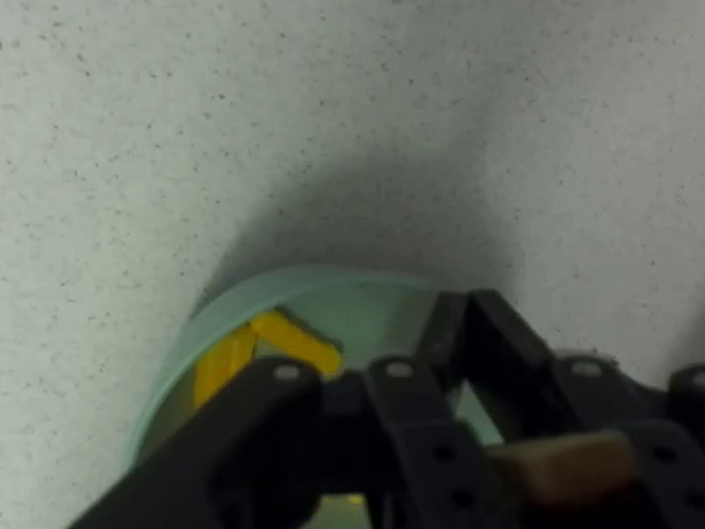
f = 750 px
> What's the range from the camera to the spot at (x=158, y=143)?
about 30 centimeters
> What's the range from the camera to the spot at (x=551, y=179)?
about 38 centimeters
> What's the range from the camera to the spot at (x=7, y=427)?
about 33 centimeters
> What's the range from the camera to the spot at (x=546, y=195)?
about 38 centimeters
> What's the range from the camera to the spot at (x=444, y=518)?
about 9 centimeters
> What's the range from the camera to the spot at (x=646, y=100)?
about 38 centimeters
